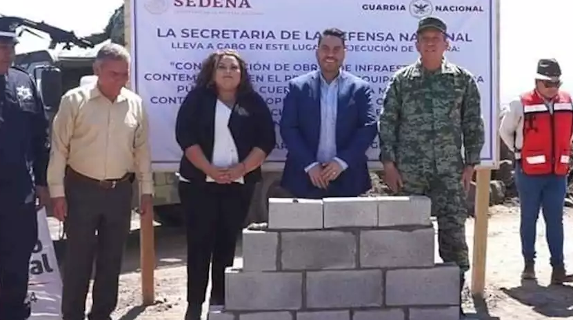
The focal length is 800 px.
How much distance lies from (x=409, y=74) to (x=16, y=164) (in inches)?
90.5

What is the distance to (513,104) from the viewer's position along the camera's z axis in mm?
6224

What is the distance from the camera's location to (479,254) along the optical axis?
5.78 m

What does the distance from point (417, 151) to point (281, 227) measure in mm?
1006

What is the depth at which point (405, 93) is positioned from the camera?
485 cm

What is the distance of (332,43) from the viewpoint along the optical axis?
488 cm

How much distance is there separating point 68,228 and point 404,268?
195 cm

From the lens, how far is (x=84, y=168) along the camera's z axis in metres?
4.67

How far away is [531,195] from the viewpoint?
614cm

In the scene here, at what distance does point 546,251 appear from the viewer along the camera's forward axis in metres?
7.89

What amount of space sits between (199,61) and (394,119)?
1444 millimetres

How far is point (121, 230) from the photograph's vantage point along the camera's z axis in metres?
4.81

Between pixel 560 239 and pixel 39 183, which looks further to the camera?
pixel 560 239

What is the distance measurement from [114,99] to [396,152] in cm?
170

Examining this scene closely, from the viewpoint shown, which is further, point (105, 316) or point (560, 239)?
point (560, 239)

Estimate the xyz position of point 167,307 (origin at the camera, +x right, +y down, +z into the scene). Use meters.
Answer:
(-0.84, 1.05, 5.73)

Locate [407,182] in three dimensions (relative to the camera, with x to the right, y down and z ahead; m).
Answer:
(0.74, 0.14, 4.86)

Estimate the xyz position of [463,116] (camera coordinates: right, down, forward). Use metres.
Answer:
(1.08, -0.27, 4.87)

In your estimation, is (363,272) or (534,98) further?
(534,98)

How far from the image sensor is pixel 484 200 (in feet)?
18.8

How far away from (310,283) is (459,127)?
1.34m
